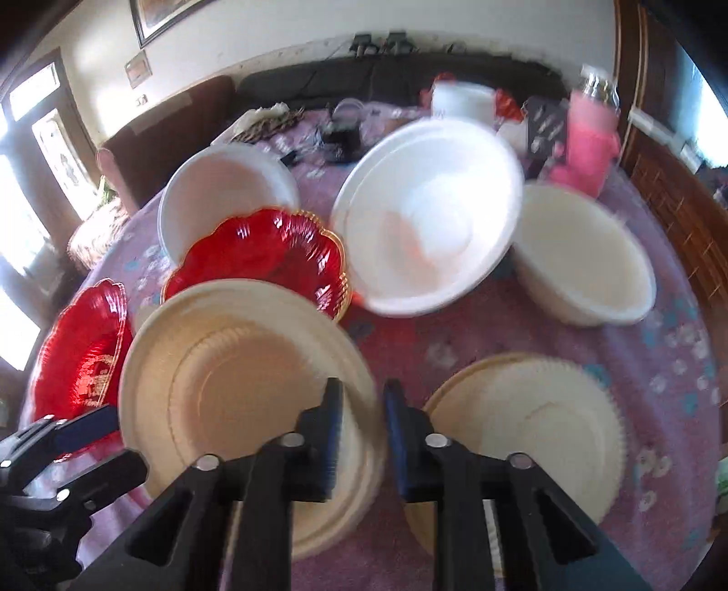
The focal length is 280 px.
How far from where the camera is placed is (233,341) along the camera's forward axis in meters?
0.14

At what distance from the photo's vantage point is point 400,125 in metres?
0.40

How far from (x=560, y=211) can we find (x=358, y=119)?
27.7 cm

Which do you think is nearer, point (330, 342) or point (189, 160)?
point (330, 342)

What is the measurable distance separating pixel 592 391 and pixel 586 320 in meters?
0.07

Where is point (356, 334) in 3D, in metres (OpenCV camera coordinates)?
(-0.002, 0.014, 0.195)

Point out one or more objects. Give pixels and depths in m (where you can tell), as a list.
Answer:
- pink bottle [587,132]
- cream paper bowl [237,390]: 0.138 m

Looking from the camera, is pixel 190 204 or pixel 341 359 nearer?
pixel 341 359

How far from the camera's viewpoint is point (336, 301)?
175mm

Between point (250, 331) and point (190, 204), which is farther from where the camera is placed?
point (190, 204)

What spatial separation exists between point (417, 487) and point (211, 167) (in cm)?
26.1

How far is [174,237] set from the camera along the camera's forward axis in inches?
8.14

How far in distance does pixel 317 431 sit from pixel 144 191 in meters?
1.50

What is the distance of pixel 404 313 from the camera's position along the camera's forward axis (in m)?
0.16

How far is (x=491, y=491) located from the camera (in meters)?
0.06

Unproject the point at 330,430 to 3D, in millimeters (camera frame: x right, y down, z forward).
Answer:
(-9, 38, 85)

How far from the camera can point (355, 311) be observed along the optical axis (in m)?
0.20

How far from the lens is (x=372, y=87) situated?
98.6 centimetres
